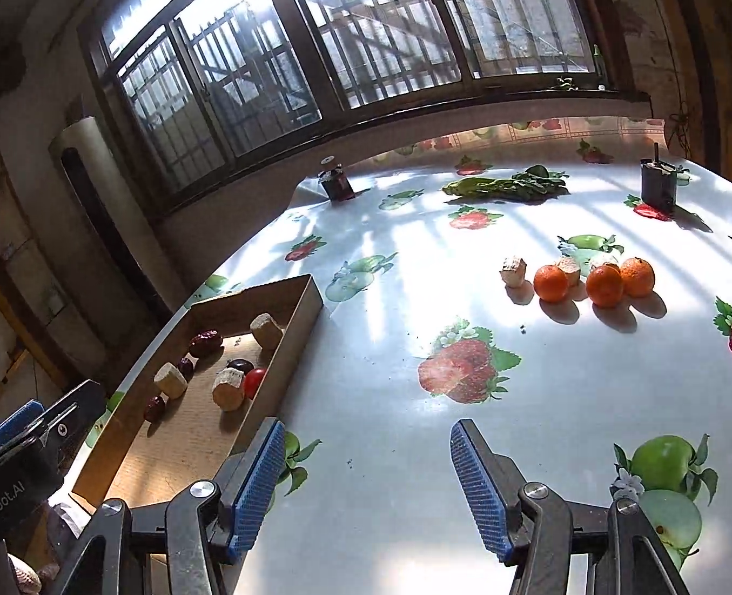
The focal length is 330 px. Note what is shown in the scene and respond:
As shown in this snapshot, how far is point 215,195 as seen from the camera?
160.6 centimetres

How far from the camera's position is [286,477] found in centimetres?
19.6

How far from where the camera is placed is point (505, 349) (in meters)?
0.23

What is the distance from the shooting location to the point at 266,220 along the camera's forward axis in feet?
5.32

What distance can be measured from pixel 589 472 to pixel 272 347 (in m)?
0.29

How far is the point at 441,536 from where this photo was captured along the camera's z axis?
5.30 inches

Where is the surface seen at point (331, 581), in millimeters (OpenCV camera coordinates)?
(-19, 150, 128)

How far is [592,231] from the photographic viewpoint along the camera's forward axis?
31.3 cm

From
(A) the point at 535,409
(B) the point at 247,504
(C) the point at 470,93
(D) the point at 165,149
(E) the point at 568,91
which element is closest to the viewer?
(B) the point at 247,504

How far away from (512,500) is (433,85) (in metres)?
1.50

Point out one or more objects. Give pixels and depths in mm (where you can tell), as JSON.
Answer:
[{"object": "dark jar", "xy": [338, 183], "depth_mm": 701}, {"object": "fruit-print tablecloth", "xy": [426, 559], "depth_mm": 126}, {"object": "black container", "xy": [658, 183]}, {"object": "tray", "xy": [313, 310], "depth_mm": 336}]

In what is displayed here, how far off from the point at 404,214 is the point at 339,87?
1.17 meters

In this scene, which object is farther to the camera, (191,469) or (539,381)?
(191,469)

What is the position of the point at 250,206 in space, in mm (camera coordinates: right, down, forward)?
(-586, -477, 1593)

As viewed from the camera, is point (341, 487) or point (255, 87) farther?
point (255, 87)

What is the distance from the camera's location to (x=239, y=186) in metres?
1.54

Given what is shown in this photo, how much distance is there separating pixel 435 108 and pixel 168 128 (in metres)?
1.54

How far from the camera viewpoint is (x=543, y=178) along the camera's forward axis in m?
0.44
